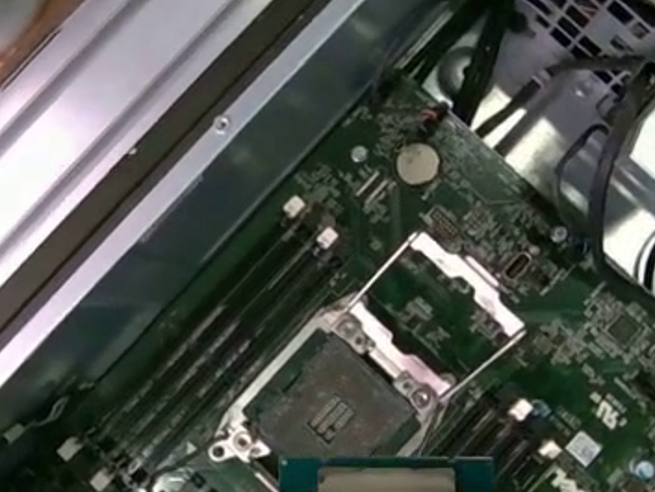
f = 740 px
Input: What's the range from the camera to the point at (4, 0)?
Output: around 13.8in
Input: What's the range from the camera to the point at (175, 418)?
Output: around 13.5in
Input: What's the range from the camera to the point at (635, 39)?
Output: around 11.9in
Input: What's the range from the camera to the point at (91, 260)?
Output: around 7.8in
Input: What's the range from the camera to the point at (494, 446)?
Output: around 13.0in
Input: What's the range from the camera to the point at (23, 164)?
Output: around 14.8in
